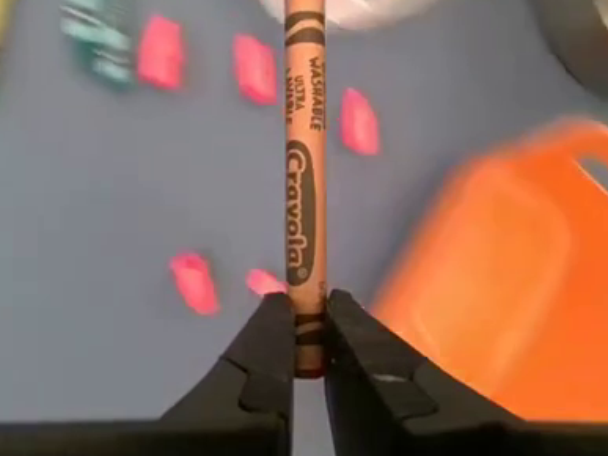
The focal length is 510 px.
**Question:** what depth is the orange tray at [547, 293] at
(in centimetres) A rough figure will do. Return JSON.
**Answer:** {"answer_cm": 26}

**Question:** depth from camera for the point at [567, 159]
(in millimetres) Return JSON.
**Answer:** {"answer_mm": 245}

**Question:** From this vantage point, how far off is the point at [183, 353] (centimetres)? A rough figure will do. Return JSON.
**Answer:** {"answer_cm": 22}

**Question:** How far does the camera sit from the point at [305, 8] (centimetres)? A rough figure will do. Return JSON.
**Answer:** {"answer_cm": 10}

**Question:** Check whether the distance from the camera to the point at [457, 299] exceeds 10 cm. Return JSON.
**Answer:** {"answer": true}

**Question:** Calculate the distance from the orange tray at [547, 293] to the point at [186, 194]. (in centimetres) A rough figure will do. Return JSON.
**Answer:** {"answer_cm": 18}

